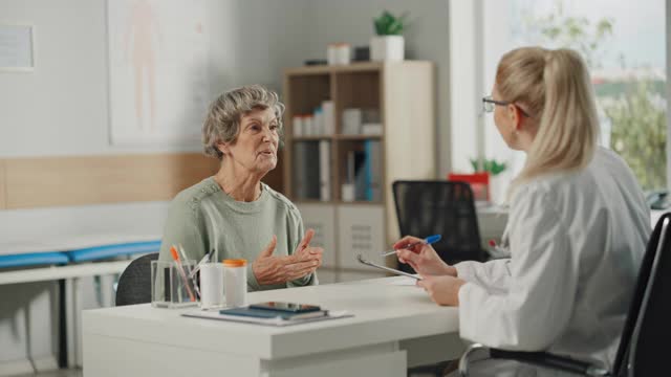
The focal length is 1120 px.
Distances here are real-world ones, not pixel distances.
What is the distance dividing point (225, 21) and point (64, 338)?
2152mm

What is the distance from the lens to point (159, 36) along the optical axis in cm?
631

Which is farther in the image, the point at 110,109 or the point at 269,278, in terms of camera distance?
the point at 110,109

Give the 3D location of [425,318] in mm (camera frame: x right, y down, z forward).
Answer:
(197, 286, 2455)

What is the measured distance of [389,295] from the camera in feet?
9.14

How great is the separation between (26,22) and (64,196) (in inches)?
36.4

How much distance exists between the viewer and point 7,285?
571 centimetres

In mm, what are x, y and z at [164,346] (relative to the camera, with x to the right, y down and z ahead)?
(-374, 345, 2443)

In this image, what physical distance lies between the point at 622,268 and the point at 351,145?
4.15 meters

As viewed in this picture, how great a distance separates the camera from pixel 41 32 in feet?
19.0

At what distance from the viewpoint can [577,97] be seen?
93.2 inches

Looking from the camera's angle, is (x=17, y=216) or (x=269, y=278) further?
(x=17, y=216)

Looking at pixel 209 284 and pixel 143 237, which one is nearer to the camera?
pixel 209 284

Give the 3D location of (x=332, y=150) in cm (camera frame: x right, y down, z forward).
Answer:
(-2, -22, 644)

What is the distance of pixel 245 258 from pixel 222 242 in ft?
0.30

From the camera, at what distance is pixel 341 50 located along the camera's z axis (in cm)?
642

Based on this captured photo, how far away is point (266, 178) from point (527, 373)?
4.51 meters

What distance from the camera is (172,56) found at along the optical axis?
20.9 feet

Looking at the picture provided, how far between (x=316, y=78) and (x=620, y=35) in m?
1.79

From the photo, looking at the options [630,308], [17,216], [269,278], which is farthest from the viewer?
[17,216]

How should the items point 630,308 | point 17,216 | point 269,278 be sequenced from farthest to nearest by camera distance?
1. point 17,216
2. point 269,278
3. point 630,308

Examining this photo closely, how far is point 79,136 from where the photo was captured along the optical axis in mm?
5977

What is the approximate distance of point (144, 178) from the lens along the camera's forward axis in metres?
6.25
